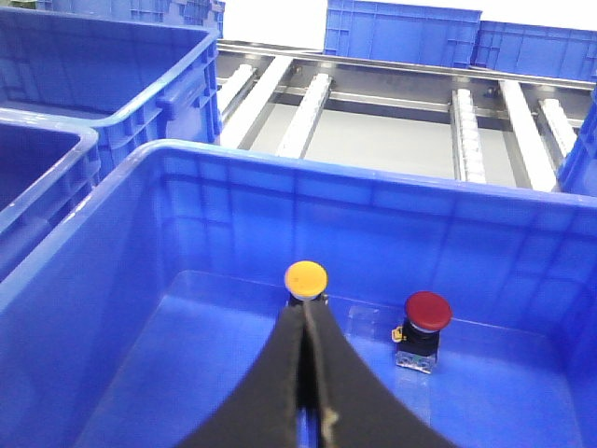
- I want to know how far the spot at (242,278) is from the camera.
- The estimated depth of the spot at (242,278) from the camera is 19.8 inches.
- What's the distance to the spot at (321,357) from the camera position?
- The range from the camera to the spot at (321,357) is 3.4 inches.
- What's the camera's distance to the spot at (297,357)?
- The range from the camera to the spot at (297,357) is 3.4 inches.
- Please estimate how far the spot at (339,413) lies from the spot at (252,66).
- From the spot at (339,413) to the spot at (252,66) it is 41.8 inches.
- Work out how far the spot at (339,413) is from the camera's viewpoint.
- The distance from the camera to the spot at (339,413) is 2.7 inches.
